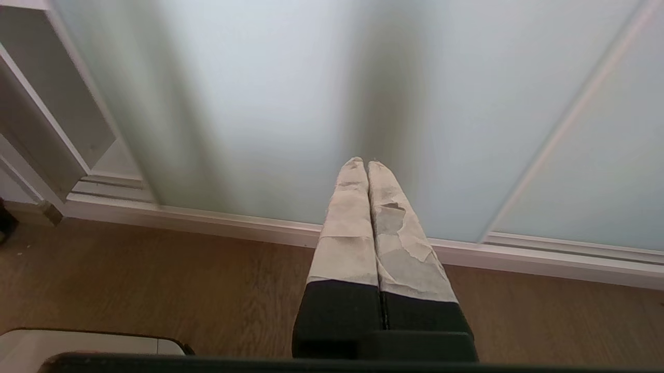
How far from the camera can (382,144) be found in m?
0.625

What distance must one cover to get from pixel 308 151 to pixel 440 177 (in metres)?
0.269

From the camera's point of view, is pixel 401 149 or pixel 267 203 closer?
pixel 401 149

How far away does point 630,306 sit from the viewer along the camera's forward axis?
2.839 ft

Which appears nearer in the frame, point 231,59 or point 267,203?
point 231,59

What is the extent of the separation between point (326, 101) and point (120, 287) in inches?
25.69

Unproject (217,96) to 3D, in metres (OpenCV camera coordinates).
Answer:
(-0.203, -0.159, 0.580)

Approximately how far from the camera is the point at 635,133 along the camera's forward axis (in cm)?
55.3

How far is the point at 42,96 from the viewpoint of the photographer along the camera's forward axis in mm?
739

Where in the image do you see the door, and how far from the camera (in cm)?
[259,103], 58.3 cm

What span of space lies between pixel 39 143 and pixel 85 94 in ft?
0.549

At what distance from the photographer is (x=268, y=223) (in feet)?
2.751

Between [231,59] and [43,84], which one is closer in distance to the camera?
[231,59]

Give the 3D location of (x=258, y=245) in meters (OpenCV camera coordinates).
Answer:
(-0.197, 0.151, 0.877)

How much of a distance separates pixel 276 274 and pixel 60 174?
0.593 metres

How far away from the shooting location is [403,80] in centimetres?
52.6

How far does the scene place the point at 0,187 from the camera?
79.1cm

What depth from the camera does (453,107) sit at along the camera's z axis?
551 millimetres
